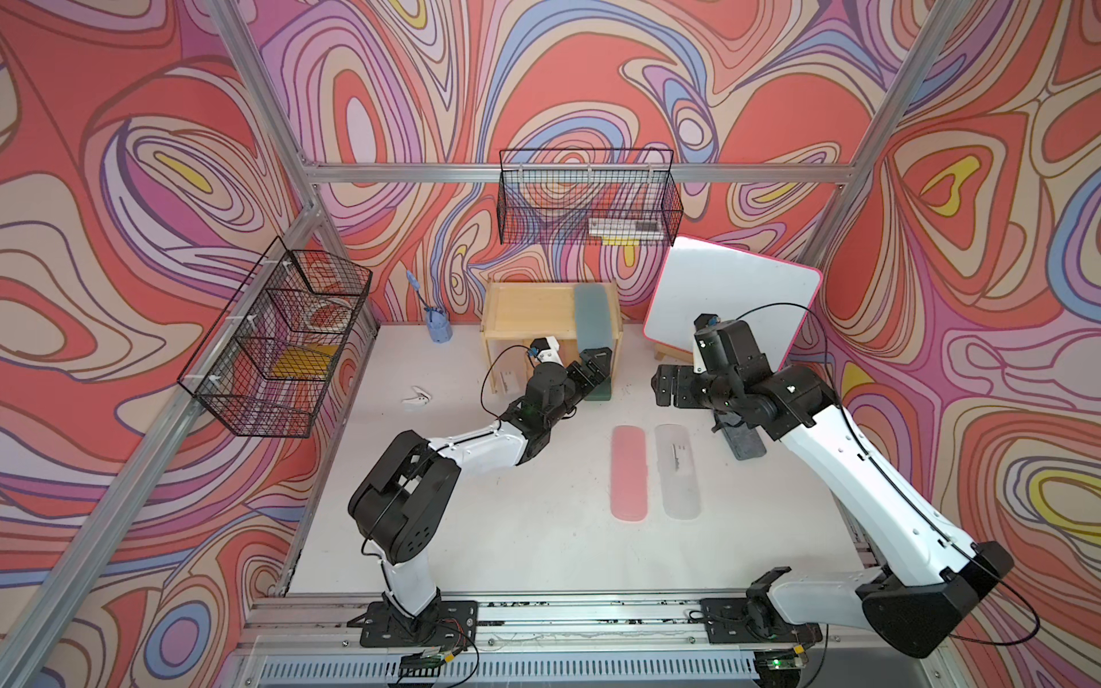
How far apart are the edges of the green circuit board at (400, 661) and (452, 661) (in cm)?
9.2
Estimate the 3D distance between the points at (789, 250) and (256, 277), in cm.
121.6
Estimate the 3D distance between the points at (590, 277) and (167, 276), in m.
0.87
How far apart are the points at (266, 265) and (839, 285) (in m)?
1.17
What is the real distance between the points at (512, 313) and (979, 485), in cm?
87.4
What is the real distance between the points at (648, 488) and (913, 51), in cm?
95.2
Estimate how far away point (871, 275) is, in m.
0.88
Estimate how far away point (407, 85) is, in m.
0.81
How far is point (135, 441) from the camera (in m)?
0.56
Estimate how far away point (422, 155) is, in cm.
90.9
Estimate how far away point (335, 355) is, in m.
0.75
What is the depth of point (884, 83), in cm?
80.3
